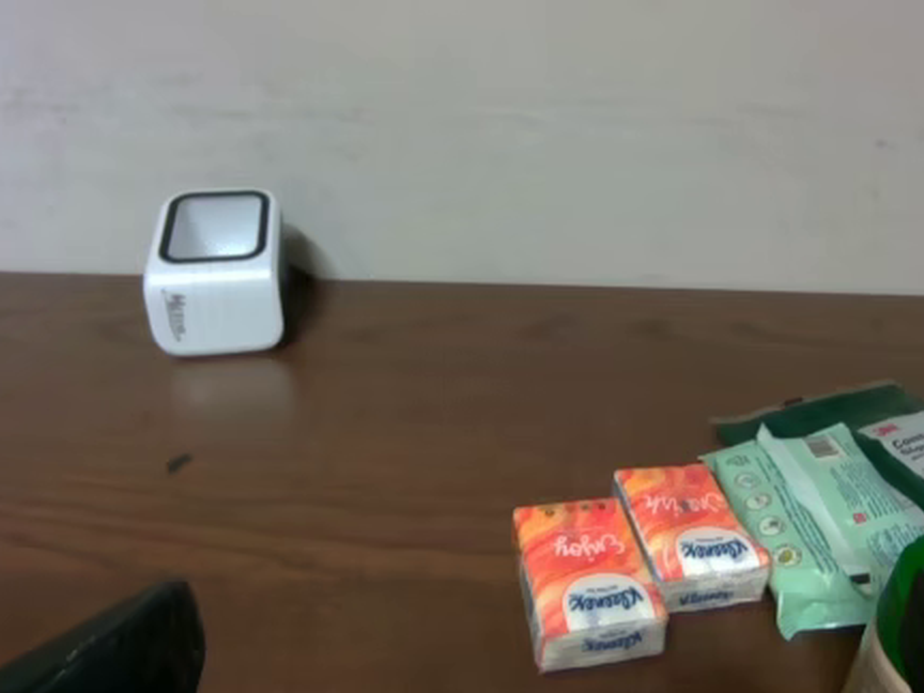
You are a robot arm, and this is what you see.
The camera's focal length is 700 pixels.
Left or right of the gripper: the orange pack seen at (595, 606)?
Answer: Right
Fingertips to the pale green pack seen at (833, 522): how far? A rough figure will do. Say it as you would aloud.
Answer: Twenty-seven centimetres
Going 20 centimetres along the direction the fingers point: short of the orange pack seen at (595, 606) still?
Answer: No
